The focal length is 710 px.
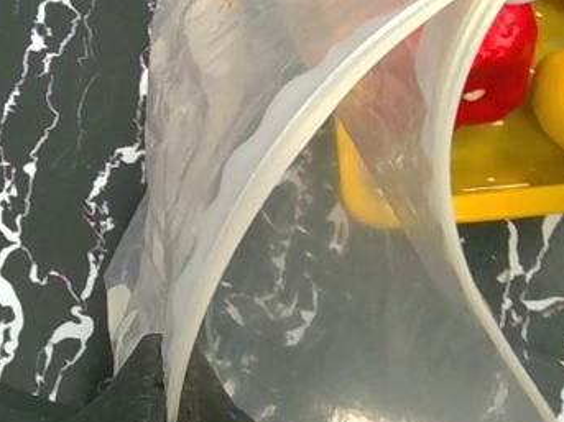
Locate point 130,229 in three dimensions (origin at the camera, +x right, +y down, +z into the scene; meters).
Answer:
(-0.081, 0.010, 0.371)

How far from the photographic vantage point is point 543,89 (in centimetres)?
33.7

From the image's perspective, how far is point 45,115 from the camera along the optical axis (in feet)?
1.247

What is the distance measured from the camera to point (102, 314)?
14.77 inches

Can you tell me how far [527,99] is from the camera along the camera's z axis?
1.197 ft

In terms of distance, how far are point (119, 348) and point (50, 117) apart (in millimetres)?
132

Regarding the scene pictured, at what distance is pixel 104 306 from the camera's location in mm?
375

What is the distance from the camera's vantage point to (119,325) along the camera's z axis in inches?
14.69

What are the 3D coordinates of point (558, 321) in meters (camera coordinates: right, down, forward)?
(0.135, 0.055, 0.371)

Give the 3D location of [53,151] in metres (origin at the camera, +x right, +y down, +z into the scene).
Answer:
(-0.125, -0.033, 0.379)

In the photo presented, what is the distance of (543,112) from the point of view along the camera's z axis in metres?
0.339

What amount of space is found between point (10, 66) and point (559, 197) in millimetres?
281

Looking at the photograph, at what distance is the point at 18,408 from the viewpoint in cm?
37.6

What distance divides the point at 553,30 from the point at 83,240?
0.848ft

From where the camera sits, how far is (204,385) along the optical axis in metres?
0.111

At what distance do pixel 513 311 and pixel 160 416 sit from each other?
307mm
